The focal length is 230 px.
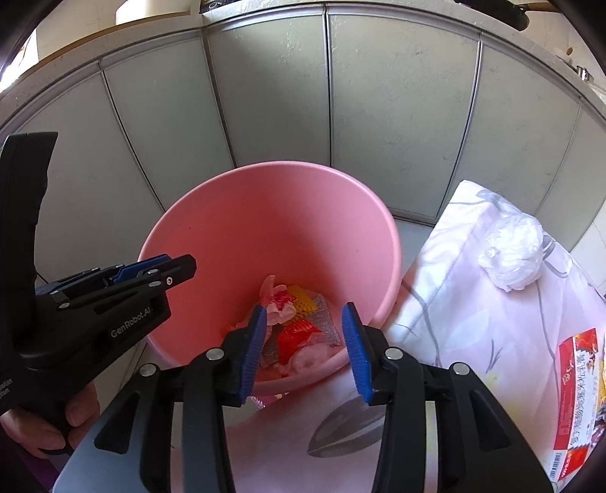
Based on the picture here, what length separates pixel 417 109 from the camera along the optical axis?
1.586ft

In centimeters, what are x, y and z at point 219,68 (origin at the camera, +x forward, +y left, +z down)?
(52.6, 26.5, -56.5)

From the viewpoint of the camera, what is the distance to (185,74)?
1.480ft

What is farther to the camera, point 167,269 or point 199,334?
point 199,334

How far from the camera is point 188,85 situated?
48.5cm

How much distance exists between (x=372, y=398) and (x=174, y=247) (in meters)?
0.216

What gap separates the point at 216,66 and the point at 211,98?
0.115 meters

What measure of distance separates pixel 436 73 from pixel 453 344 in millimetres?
609

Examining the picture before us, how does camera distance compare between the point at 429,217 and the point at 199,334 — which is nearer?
the point at 199,334

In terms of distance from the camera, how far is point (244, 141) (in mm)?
739

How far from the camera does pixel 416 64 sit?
38.5 cm

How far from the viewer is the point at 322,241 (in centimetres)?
29.4

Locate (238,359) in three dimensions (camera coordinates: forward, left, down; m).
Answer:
(0.077, 0.024, 0.040)

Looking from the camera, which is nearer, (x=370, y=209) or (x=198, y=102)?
(x=370, y=209)

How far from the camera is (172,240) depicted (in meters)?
0.207

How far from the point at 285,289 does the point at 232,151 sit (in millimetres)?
657

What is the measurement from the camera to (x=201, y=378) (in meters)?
0.062
